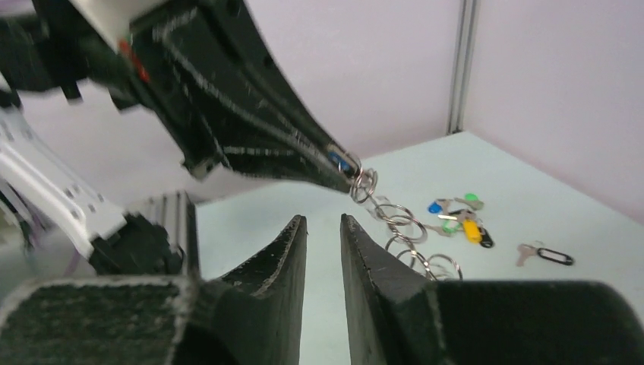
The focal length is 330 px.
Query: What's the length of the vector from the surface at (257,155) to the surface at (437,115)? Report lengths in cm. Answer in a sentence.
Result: As the crow flies, the surface at (257,155) to the surface at (437,115) is 79.2 centimetres.
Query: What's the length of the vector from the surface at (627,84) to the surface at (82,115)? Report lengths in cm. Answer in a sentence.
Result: As the crow flies, the surface at (627,84) to the surface at (82,115) is 94.0 centimetres.
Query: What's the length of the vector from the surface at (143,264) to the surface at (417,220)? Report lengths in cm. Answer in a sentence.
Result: As the crow flies, the surface at (143,264) to the surface at (417,220) is 44.0 centimetres.
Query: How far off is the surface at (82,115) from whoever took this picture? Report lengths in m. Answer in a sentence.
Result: The distance from the camera to the surface at (82,115) is 0.612 metres.
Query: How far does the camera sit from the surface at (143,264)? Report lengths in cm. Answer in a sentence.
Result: From the viewpoint of this photo, the surface at (143,264) is 40.8 centimetres away.
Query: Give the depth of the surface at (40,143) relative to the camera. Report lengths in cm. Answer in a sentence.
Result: The depth of the surface at (40,143) is 39.6 centimetres.
